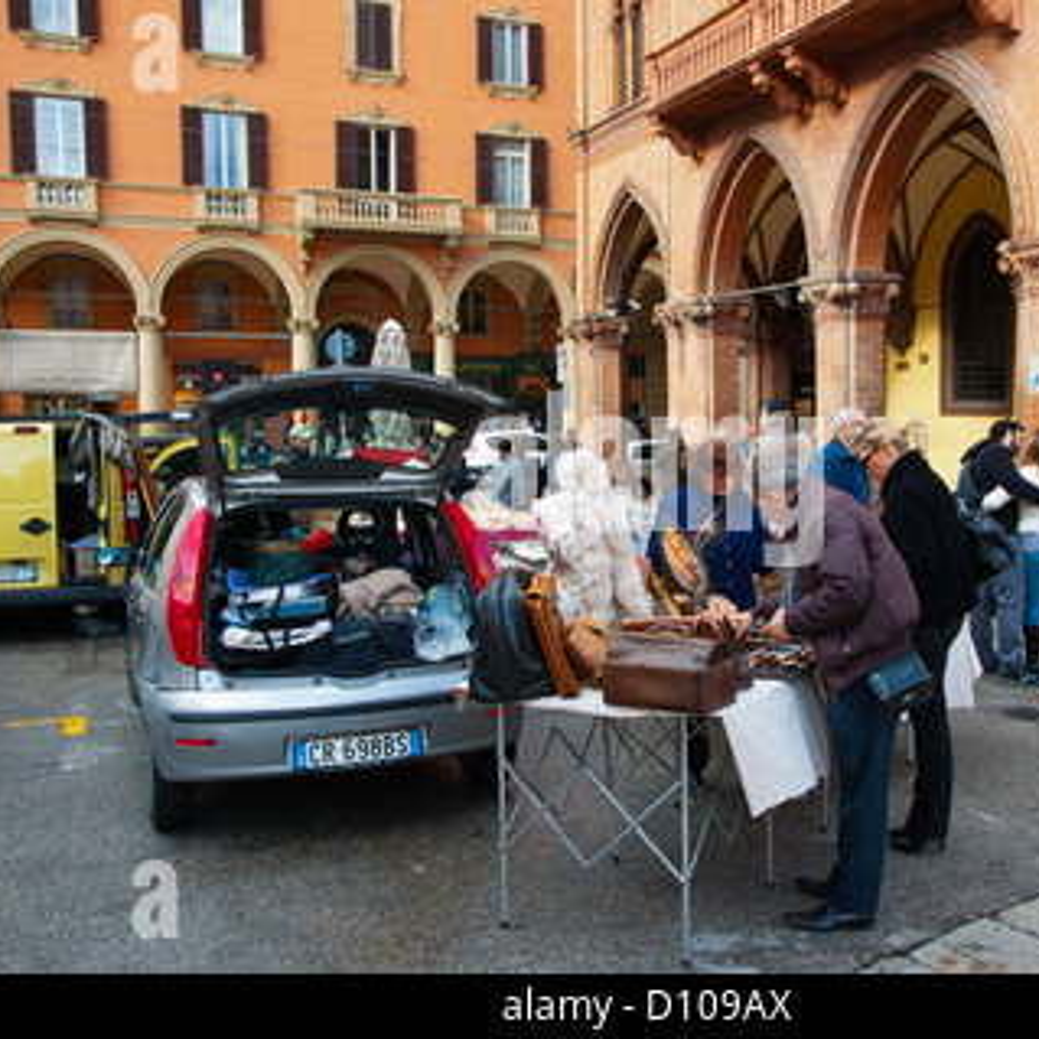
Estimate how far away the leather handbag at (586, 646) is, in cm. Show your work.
Opposite edges: (586, 615), (586, 685)
True span ≈ 26.2 cm
Span in the image = 685 - 615 = 70 px
Focal length ≈ 1130 px
Depth = focal length * true span / span in the image = 1130 * 26.2 / 70 = 422.9 cm
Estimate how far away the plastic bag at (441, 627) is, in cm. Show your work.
Opposite edges: (442, 583), (441, 662)
True span ≈ 38.0 cm
Span in the image = sqrt((442 - 441)^2 + (662 - 583)^2) = 79 px
Depth = focal length * true span / span in the image = 1130 * 38.0 / 79 = 543.5 cm
